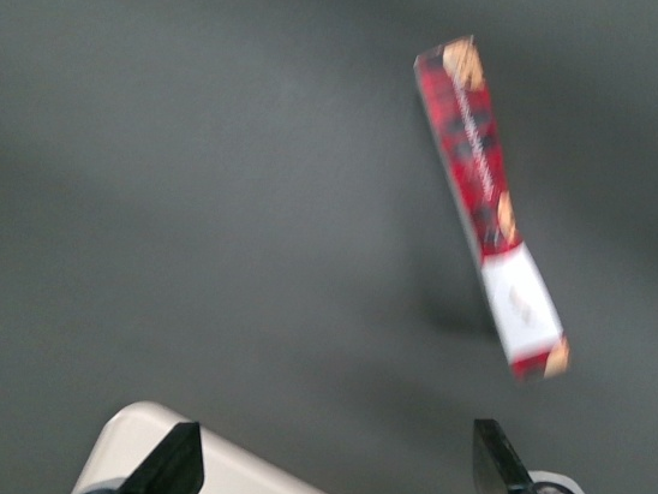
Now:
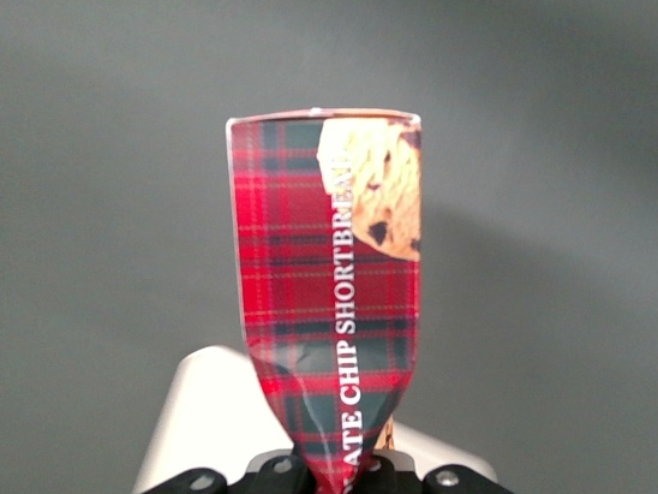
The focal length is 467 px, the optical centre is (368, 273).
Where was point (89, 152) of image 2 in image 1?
[71, 156]
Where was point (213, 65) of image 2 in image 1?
[206, 67]
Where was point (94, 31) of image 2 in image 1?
[80, 32]
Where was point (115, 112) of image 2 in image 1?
[101, 115]
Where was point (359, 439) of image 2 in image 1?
moved
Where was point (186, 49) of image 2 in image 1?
[178, 51]
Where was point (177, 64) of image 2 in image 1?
[168, 65]
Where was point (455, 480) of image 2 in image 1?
on the gripper
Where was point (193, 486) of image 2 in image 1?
on the gripper
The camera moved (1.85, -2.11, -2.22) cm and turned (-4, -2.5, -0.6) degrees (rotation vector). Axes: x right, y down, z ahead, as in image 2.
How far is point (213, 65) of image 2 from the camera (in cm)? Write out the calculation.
Same point in image 1: (206, 67)
Lens distortion: small
Corrected for the turn = (206, 67) rotated by (4, 2.5, 0.6) degrees = (226, 28)
Shift in y = 28 - 65 = -37 px
Pixels from centre = 28 - 273 = -245 px
Depth = (focal length * move down - pixels from centre * move ahead) / shift = (467 * (-2.11) - (-245) * (-2.22)) / (-37) = (-985.37 - 543.9) / (-37) = -1529.27 / (-37) = 41.3 cm
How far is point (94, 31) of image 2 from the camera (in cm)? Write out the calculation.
Same point in image 1: (80, 32)
Lens distortion: small
Corrected for the turn = (80, 32) rotated by (4, 2.5, 0.6) degrees = (100, -7)
Shift in y = -7 - 31 = -38 px
Pixels from centre = -7 - 273 = -280 px
Depth = (focal length * move down - pixels from centre * move ahead) / shift = (467 * (-2.11) - (-280) * (-2.22)) / (-38) = (-985.37 - 621.6) / (-38) = -1606.97 / (-38) = 42.3 cm
